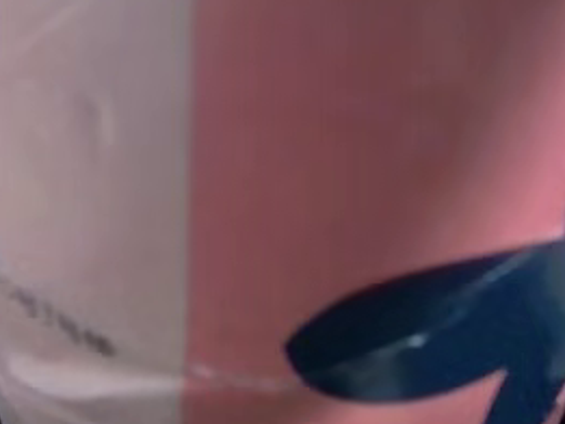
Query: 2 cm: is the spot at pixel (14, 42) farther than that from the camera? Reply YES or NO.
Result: YES
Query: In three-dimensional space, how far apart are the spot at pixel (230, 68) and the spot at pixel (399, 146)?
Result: roughly 0.9 cm
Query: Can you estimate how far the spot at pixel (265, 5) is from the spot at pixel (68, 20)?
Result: roughly 0.9 cm
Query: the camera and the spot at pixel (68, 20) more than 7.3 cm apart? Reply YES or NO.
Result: NO
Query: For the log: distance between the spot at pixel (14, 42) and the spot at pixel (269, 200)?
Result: roughly 1.5 cm
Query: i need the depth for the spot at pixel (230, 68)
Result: roughly 3.9 cm
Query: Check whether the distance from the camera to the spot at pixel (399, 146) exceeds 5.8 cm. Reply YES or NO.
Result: NO
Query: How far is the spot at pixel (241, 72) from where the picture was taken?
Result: roughly 3.9 cm
